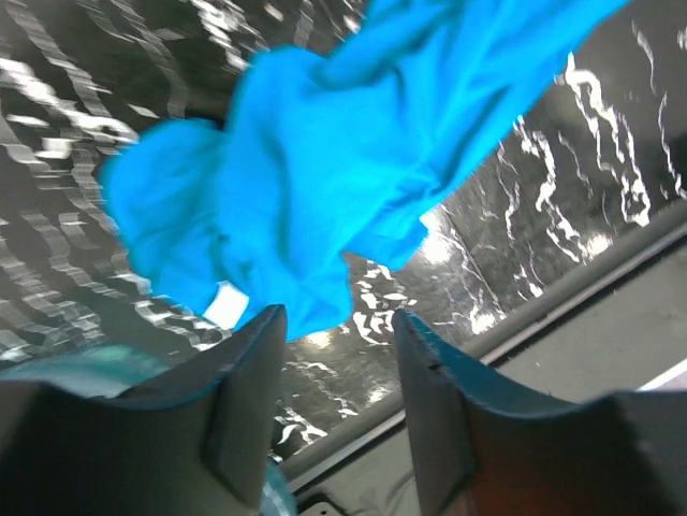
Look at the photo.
Input: If you use the cloth near (x=339, y=145) as a reference, is the white tag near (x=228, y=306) on the left or the right in the photo?
Output: left
Input: Is the white tag too wide for a 5 cm grip?
Output: no
Input: To get to the white tag, does the cloth near (x=339, y=145) need to travel up or down in the frame?
Output: down
